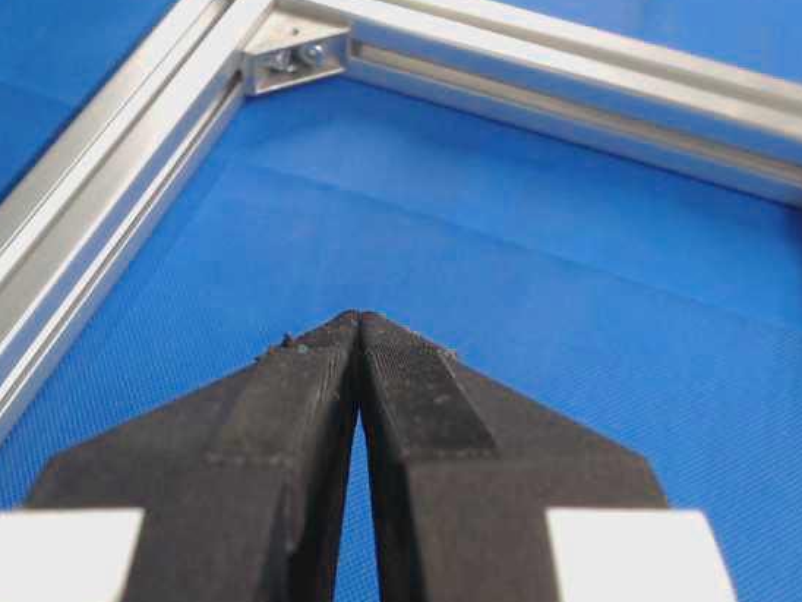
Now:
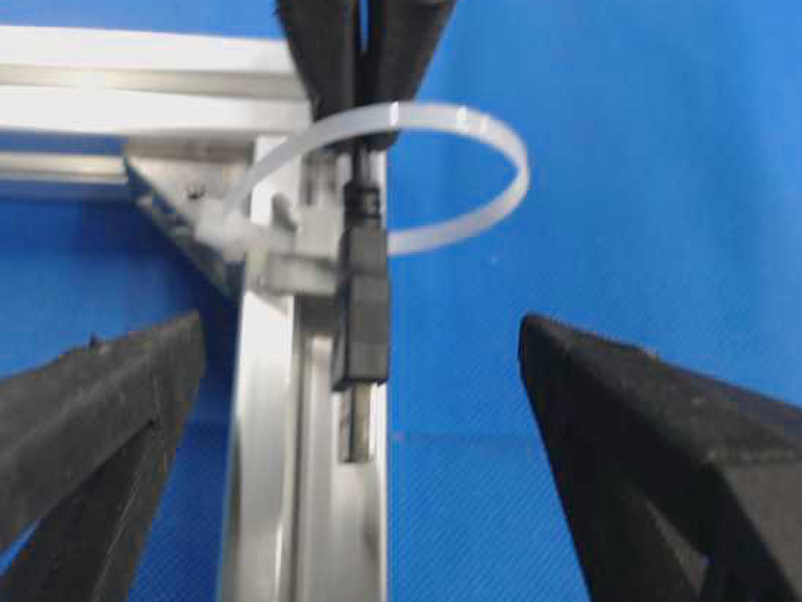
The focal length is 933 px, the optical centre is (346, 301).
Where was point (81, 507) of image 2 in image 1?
on the gripper
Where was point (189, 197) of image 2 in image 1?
out of view
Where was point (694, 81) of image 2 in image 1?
out of view
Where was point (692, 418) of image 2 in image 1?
on the gripper
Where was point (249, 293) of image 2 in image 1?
out of view
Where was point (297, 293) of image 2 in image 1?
out of view
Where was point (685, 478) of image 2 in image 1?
on the gripper
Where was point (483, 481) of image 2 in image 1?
out of view
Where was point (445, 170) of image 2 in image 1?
out of view
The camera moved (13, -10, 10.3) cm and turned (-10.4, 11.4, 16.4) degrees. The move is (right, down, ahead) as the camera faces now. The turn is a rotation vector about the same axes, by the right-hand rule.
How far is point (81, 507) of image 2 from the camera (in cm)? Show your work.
In image 1: it moves with the camera, so can't triangulate
Estimated depth ≈ 12.0 cm
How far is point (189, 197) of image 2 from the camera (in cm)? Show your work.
In image 1: out of view, so can't triangulate
Estimated depth ≈ 20.1 cm
